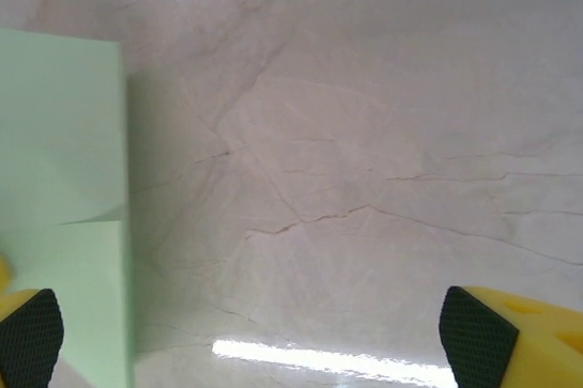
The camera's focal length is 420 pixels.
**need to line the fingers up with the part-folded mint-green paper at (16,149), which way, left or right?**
left

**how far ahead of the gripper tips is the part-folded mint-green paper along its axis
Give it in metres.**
~0.114 metres

